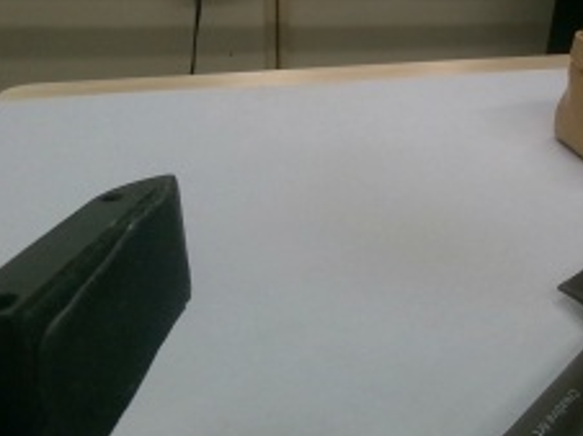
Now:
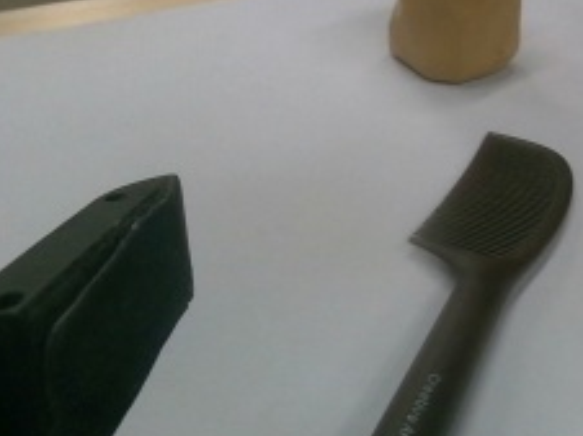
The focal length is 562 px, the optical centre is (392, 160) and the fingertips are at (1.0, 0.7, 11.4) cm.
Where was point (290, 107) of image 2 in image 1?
[456, 167]
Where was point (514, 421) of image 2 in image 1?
out of view
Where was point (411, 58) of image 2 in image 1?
[574, 141]
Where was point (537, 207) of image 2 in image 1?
out of view
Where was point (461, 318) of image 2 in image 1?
out of view
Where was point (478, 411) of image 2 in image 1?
out of view
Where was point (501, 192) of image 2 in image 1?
out of view
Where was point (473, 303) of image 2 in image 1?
out of view
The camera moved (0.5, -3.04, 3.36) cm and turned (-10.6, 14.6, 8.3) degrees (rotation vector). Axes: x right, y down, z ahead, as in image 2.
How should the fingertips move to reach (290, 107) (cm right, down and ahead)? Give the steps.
Same point in image 1: (456, 167)
Lens distortion: small
Without the rotation = (456, 167) rotated by (10.6, -14.6, -8.3) degrees = (305, 63)
Disparity in y = 63 − 107 = -44 px
Pixels from centre = 63 − 160 = -97 px
Depth = (focal length × move down − pixels from centre × move ahead) ÷ disparity = (562 × (-3.04) − (-97) × 3.36) ÷ (-44) = (-1708.48 − (-325.92)) ÷ (-44) = -1382.56 ÷ (-44) = 31.4 cm
Right of the camera = (x − centre x) × depth ÷ focal length = (290 − 392) × 31.4 ÷ 562 = -5.7 cm
Down from the camera = (y − centre y) × depth ÷ focal length = (107 − 160) × 31.4 ÷ 562 = -3.0 cm
From the fingertips = (right, down, depth) − fingertips = (-5.7, -3.0, 31.4) − (1.0, 0.7, 11.4) = (-6.7, -3.7, 20.0) cm
Between the fingers? no
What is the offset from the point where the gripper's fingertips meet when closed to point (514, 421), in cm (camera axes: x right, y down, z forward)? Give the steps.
Same point in image 1: out of view, so can't triangulate
Depth by eye ≈ 17.8 cm
Right of the camera = (x − centre x) × depth ÷ focal length = (514 − 392) × 17.8 ÷ 562 = 3.9 cm
Down from the camera = (y − centre y) × depth ÷ focal length = (421 − 160) × 17.8 ÷ 562 = 8.3 cm
From the fingertips = (right, down, depth) − fingertips = (3.9, 8.3, 17.8) − (1.0, 0.7, 11.4) = (2.9, 7.6, 6.4) cm
Between the fingers? no
